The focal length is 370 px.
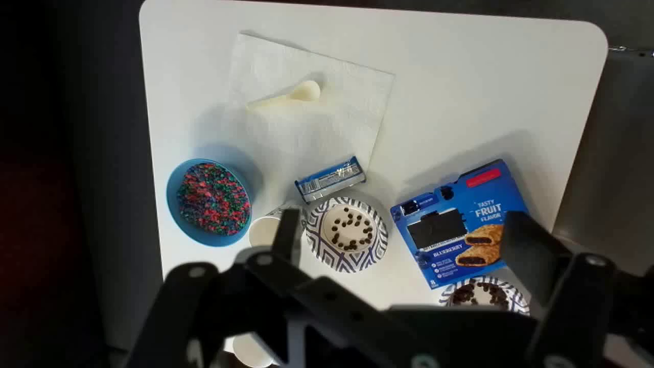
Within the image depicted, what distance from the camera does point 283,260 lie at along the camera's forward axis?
0.383ft

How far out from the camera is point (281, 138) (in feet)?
2.251

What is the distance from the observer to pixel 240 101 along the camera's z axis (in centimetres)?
68.6

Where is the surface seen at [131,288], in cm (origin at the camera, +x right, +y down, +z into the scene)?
(-88.5, 45.5, 166.7)

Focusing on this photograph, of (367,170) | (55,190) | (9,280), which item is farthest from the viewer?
(55,190)

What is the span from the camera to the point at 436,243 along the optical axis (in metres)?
0.623

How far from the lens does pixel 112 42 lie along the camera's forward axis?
132.1 centimetres

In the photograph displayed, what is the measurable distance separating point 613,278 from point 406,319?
0.213ft

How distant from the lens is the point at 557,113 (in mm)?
551

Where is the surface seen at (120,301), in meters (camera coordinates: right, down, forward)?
(-0.953, 0.529, 1.707)

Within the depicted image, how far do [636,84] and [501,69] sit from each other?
36.1 cm

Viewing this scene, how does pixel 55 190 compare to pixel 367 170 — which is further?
pixel 55 190

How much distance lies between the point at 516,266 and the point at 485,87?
0.485 m

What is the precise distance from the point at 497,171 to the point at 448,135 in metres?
0.096

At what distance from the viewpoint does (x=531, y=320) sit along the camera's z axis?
93mm

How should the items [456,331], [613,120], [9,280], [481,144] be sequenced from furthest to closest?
[9,280], [613,120], [481,144], [456,331]

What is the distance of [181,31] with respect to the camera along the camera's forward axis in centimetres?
67.4

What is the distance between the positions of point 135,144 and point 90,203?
36.7 centimetres

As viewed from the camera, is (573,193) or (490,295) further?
(573,193)

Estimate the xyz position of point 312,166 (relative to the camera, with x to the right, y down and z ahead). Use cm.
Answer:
(-3.2, -3.5, 68.7)

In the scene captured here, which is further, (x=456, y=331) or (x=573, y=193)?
(x=573, y=193)

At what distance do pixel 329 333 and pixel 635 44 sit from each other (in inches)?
52.10

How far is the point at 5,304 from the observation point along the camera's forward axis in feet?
4.048
